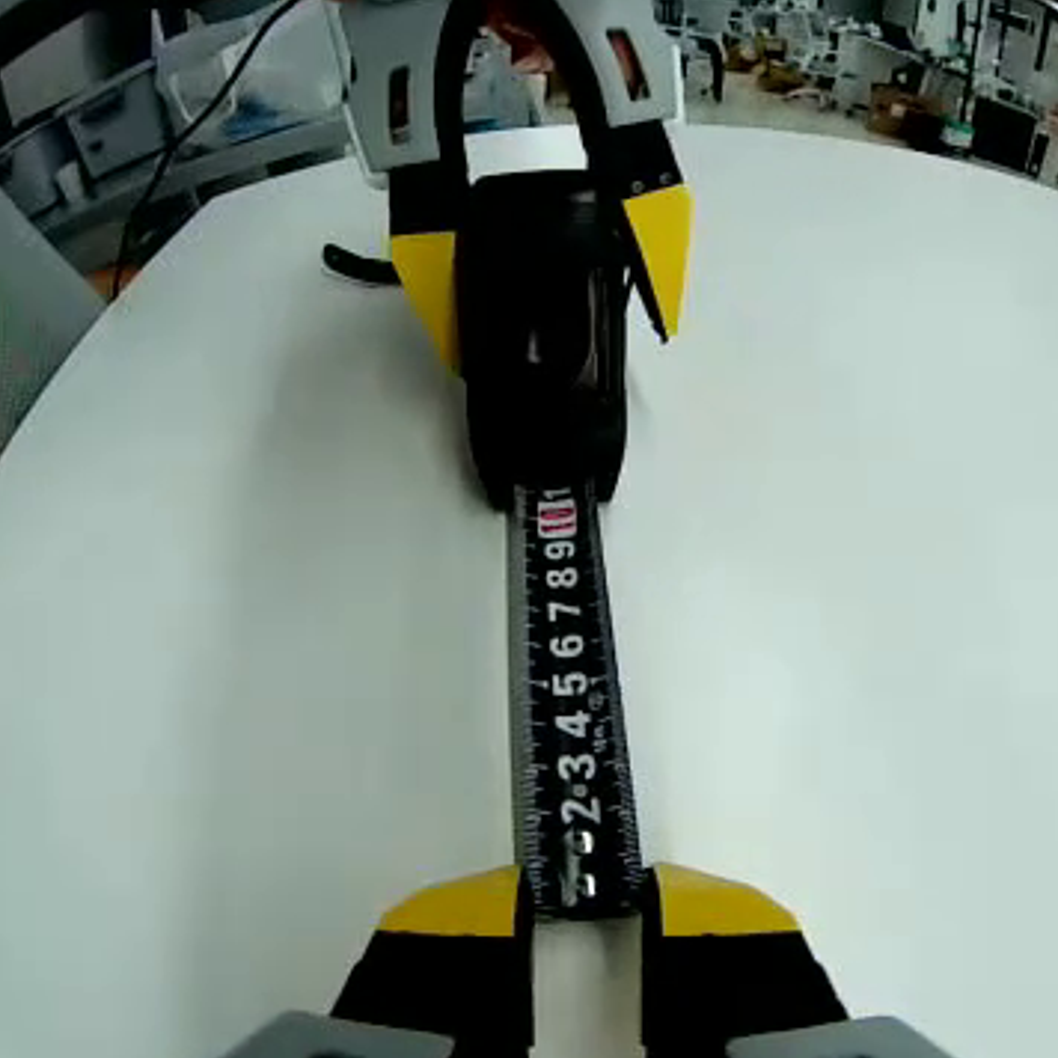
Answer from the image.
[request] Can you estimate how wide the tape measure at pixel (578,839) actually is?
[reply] roughly 2.3cm
